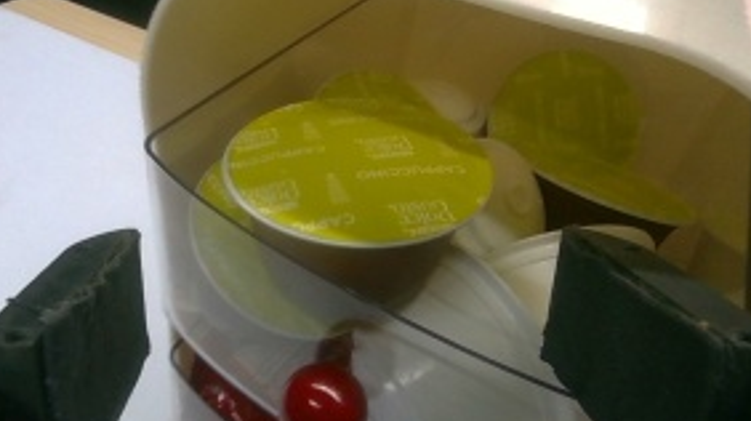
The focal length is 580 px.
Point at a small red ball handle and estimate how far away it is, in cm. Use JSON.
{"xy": [323, 409], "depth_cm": 10.7}
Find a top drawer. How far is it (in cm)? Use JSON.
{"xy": [422, 350], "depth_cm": 10.5}
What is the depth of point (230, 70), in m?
0.141
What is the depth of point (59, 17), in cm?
53.2
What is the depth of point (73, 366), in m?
0.070
